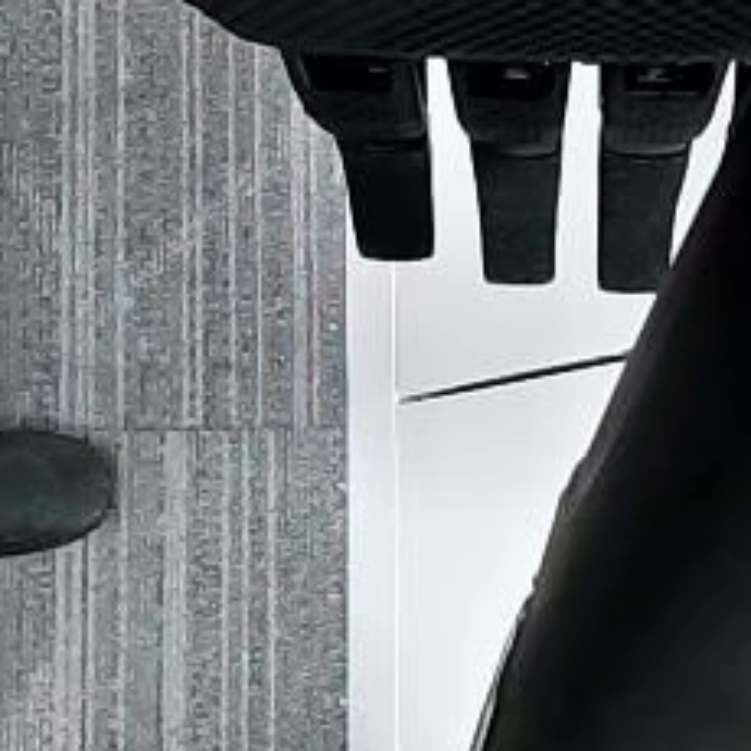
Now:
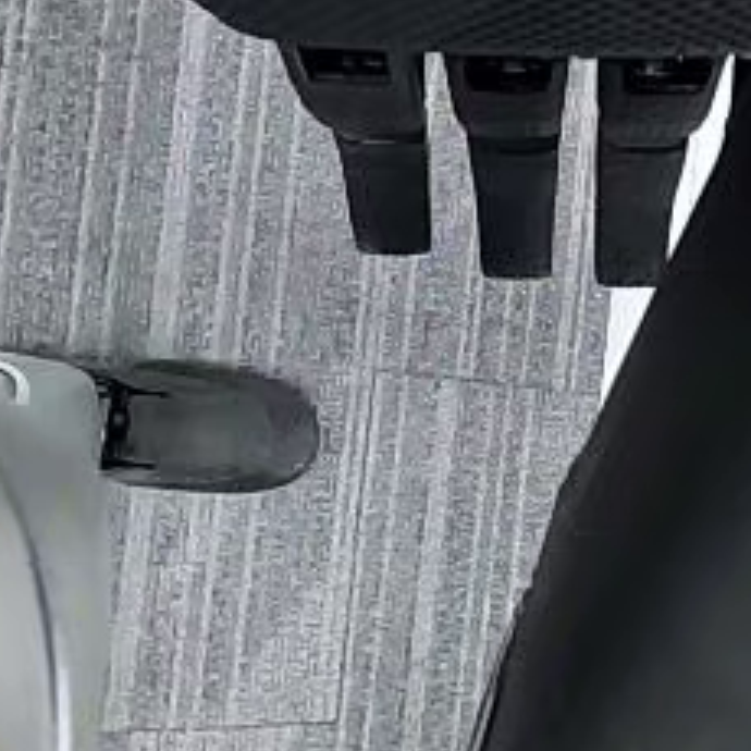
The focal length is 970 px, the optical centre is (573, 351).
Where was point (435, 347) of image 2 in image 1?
[155, 399]
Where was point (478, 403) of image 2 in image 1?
[211, 450]
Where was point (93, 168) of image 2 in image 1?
out of view
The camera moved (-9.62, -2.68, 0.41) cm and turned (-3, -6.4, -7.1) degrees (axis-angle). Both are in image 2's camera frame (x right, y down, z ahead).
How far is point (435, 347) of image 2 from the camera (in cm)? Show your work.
In image 1: (155, 399)
Lens distortion: small
Without the rotation = (155, 399) rotated by (3, 6.4, 7.1) degrees = (278, 304)
Parallax in x = 278 - 435 = -157 px
Pixels from centre = 278 - 573 = -295 px
Depth = (focal length * move right - pixels from centre * move ahead) / parallax = (970 * (-9.62) - (-295) * 0.41) / (-157) = (-9331.4 - (-120.95)) / (-157) = -9210.45 / (-157) = 58.7 cm
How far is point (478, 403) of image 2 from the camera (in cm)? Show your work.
In image 1: (211, 450)
Lens distortion: small
Without the rotation = (211, 450) rotated by (3, 6.4, 7.1) degrees = (325, 359)
Parallax in x = 325 - 478 = -153 px
Pixels from centre = 325 - 573 = -248 px
Depth = (focal length * move right - pixels from centre * move ahead) / parallax = (970 * (-9.62) - (-248) * 0.41) / (-153) = (-9331.4 - (-101.68)) / (-153) = -9229.72 / (-153) = 60.3 cm
